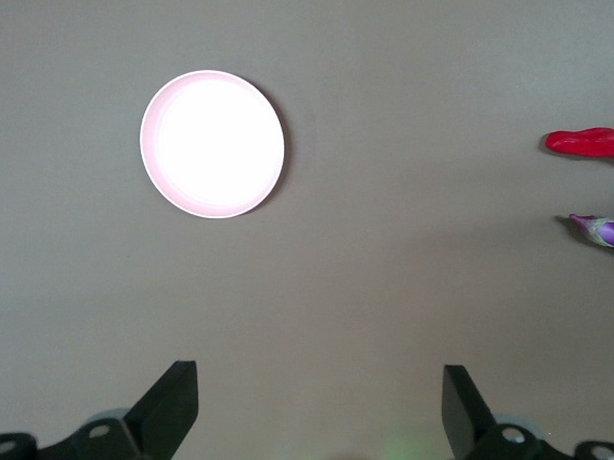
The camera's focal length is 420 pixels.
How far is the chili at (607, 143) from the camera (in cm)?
53.8
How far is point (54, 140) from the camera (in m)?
0.591
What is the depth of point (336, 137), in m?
0.580
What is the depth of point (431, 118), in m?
0.572
